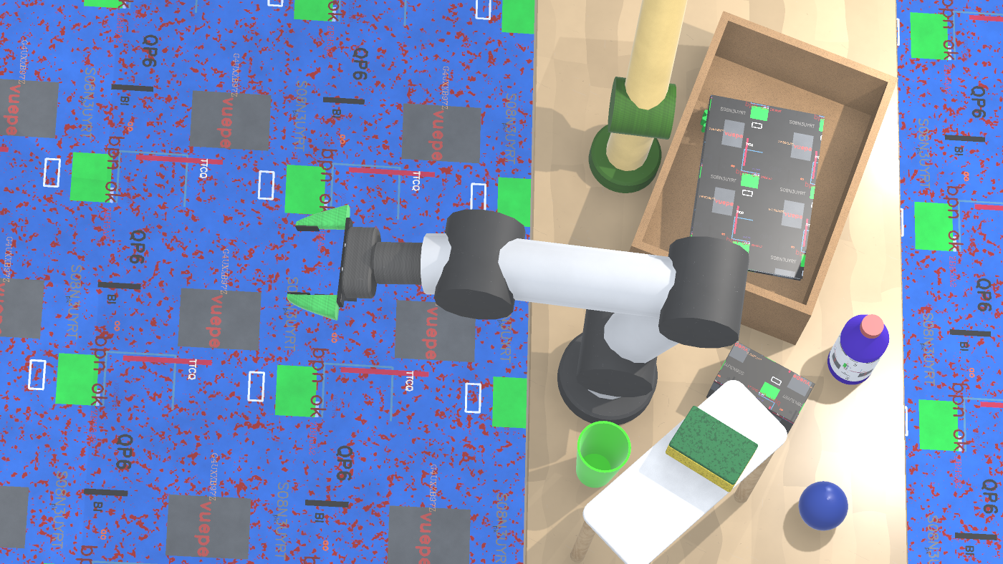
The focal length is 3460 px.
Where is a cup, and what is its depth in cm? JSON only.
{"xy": [601, 453], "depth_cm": 467.1}
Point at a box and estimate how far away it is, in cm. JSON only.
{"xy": [766, 383], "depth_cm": 466.1}
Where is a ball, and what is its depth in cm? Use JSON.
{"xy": [823, 505], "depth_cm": 461.8}
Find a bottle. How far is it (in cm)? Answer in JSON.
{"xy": [858, 348], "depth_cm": 464.5}
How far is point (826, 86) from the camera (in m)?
4.868
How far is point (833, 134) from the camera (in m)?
4.880
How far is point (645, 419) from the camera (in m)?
4.704
